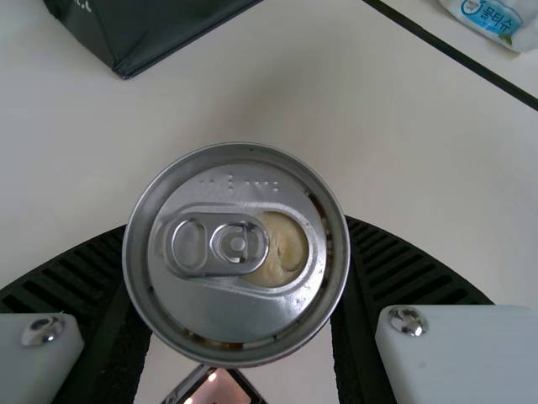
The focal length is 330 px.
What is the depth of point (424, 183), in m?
0.300
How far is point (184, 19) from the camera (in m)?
0.333
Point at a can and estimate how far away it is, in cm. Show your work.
Pixel: (236, 239)
Edge pixels: (156, 334), (316, 174)
Size in pixels = sqrt((316 - 156)^2 + (334 - 174)^2) = 226 px
Actual size: about 6.3 cm
Depth = focal length * actual size / size in pixels = 330 * 6.3 / 226 = 9.2 cm
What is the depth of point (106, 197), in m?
0.271
